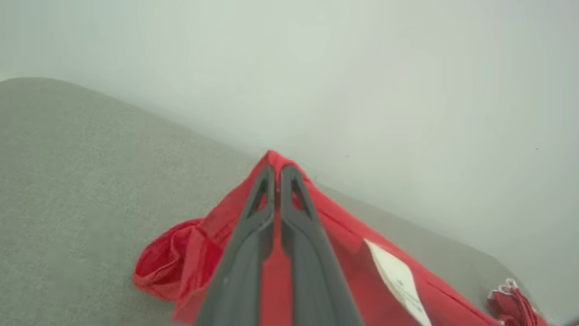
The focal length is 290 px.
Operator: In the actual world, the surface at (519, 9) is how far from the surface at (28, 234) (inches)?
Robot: Looks like 30.1 in.
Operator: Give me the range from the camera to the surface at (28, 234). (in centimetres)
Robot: The surface at (28, 234) sits about 23.1 cm away.
